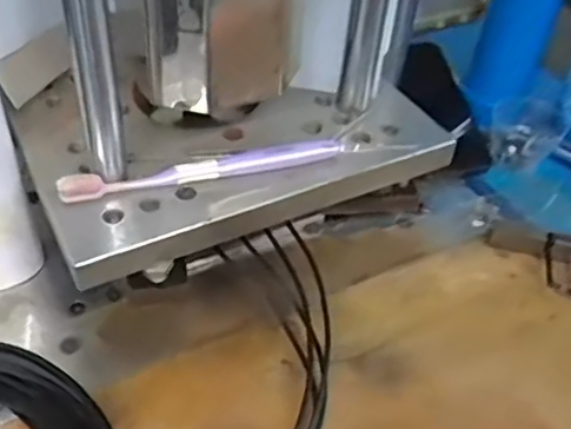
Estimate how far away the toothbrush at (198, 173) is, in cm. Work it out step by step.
Edges: (57, 191), (343, 149)
True size parallel to the image plane ≈ 18.7 cm
Size in pixels = √((343 - 57)² + (191 - 149)²) = 289 px
Focal length ≈ 670 px
Depth = focal length · true size / size in pixels = 670 · 18.7 / 289 = 43.4 cm
